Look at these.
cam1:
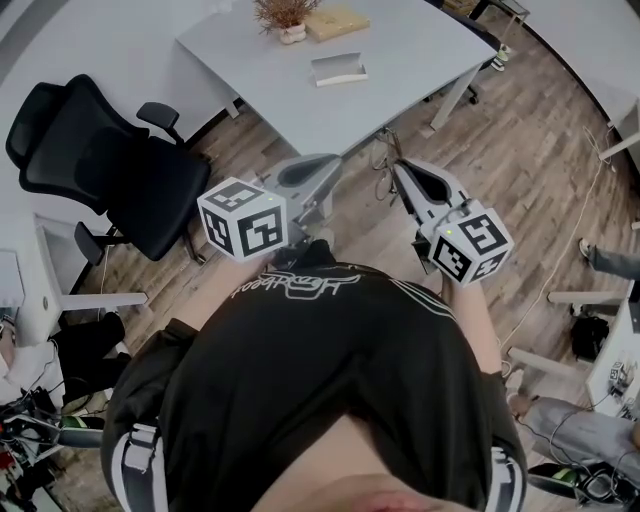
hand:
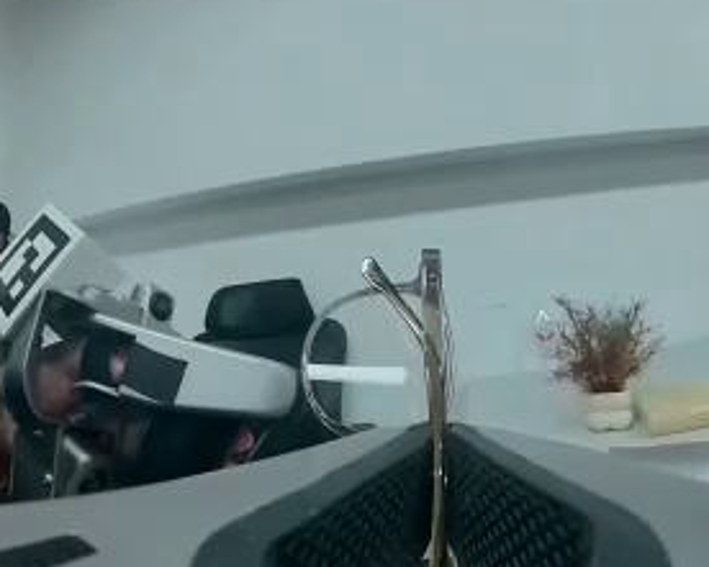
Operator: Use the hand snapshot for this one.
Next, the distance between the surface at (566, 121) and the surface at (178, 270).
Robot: 1510 millimetres.
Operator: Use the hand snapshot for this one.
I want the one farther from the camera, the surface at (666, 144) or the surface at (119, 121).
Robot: The surface at (119, 121).
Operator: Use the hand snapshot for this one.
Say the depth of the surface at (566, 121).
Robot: 1011 millimetres.
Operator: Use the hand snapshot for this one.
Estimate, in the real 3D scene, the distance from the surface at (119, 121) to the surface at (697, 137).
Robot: 2285 millimetres.
